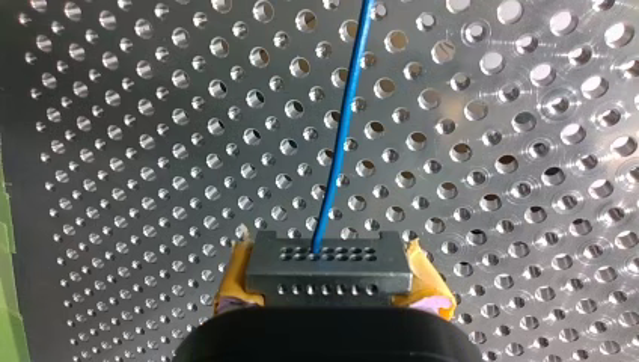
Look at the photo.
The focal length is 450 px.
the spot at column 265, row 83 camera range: 216 millimetres
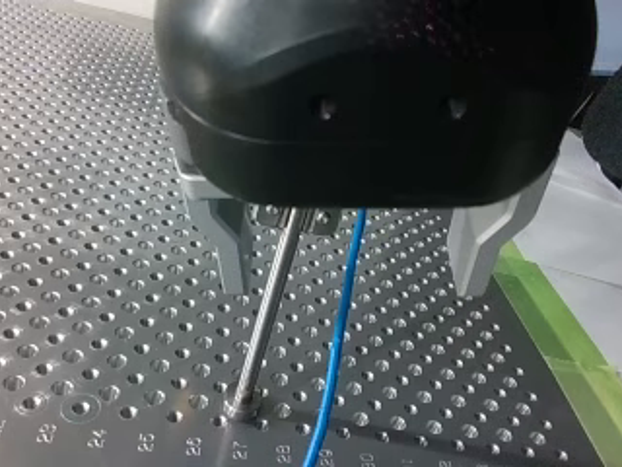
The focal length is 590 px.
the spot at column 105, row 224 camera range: 374 millimetres
